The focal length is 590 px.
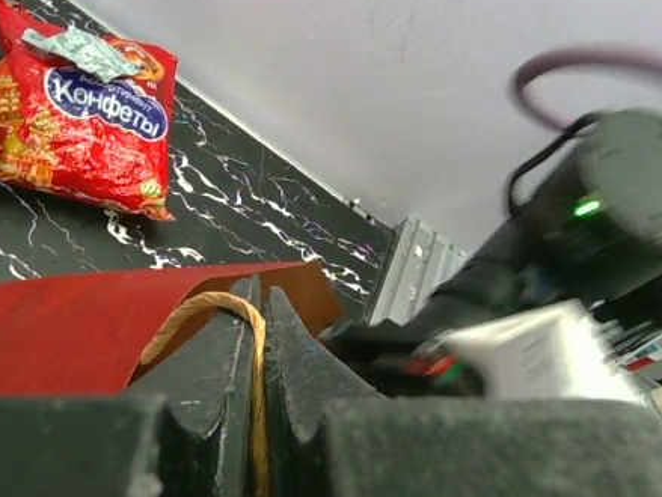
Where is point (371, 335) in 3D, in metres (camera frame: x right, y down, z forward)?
(0.017, 0.037, 0.260)

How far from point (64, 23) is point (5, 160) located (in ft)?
0.876

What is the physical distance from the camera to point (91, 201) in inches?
20.98

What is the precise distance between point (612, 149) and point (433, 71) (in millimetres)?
481

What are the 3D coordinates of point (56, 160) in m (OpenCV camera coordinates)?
(-0.246, -0.079, 0.504)

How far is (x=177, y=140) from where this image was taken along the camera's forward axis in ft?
2.179

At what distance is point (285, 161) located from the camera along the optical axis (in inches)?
29.49

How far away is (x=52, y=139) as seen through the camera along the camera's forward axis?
0.501 meters

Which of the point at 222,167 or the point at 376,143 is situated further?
the point at 376,143

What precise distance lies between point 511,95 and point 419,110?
0.103m

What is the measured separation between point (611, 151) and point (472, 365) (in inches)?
3.59

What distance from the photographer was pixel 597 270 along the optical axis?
231 mm

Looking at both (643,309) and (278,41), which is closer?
(643,309)

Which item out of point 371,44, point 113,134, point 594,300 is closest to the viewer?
point 594,300

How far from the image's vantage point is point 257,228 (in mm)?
658

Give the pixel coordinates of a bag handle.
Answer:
(201, 301)

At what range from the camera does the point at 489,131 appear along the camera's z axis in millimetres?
703

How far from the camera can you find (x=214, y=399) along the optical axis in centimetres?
7.7
